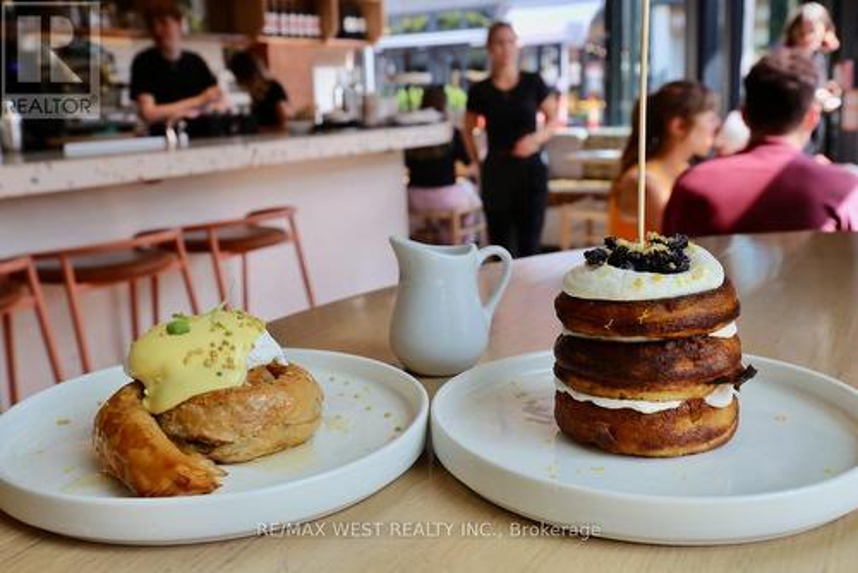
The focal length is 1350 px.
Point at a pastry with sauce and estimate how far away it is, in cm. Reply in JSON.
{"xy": [203, 404], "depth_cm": 71.3}
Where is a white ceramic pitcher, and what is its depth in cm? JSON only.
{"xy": [443, 306], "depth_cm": 88.6}
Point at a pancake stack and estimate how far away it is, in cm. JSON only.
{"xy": [649, 350], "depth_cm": 70.7}
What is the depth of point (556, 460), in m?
0.711
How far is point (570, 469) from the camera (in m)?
0.699
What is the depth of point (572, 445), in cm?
72.8
